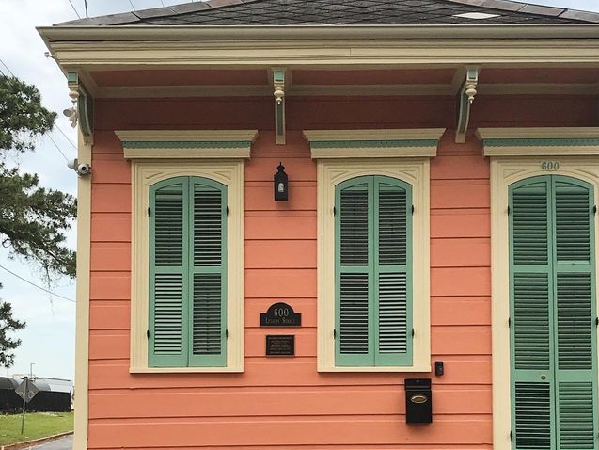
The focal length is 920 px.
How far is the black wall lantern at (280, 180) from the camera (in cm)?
827.3
